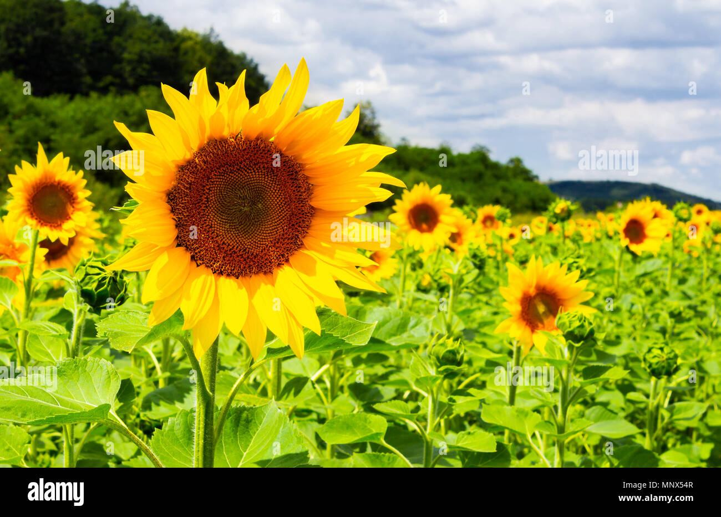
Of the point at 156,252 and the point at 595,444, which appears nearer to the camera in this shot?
the point at 156,252

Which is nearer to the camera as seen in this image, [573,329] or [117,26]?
[573,329]

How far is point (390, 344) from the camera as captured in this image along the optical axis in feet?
5.84

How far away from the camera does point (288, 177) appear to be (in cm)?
151

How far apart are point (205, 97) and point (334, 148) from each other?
344mm

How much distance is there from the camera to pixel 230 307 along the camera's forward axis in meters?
1.34

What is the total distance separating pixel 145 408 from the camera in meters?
2.19

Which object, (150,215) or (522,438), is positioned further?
(522,438)

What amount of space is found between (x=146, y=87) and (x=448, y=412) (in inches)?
1379

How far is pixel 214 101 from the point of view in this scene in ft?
4.24

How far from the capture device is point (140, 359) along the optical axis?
328cm

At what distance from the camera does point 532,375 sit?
2.55 m

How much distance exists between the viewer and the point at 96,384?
4.51ft

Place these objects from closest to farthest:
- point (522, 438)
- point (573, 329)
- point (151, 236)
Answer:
point (151, 236) < point (573, 329) < point (522, 438)

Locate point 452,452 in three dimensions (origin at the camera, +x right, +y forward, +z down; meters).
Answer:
(0.38, 2.29, 0.80)

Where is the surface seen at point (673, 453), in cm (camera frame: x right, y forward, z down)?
(138, 245, 86)

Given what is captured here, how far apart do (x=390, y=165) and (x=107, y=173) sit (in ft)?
43.7

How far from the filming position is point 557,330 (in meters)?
2.70

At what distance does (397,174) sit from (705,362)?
20.3 meters

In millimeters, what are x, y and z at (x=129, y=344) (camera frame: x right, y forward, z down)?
(-495, 1188, 185)

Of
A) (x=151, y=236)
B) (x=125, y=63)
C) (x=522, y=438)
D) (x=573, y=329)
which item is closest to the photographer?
(x=151, y=236)

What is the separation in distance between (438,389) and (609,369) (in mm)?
763
